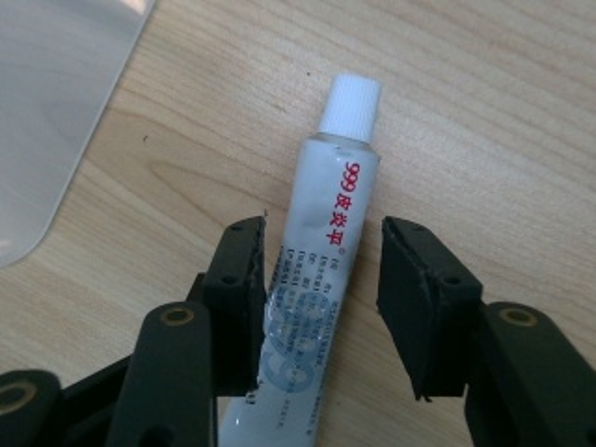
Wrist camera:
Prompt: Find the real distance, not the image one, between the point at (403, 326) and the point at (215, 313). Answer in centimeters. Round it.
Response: Close to 4 centimeters.

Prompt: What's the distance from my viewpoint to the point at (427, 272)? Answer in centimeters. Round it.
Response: It's roughly 7 centimeters from the lens.

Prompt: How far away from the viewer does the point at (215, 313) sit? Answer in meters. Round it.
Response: About 0.07 meters from the camera.

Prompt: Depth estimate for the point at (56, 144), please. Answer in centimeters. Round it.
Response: The point at (56, 144) sits about 13 centimeters away.

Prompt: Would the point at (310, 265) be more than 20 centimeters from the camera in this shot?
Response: No.

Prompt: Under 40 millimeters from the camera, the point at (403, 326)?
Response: No.

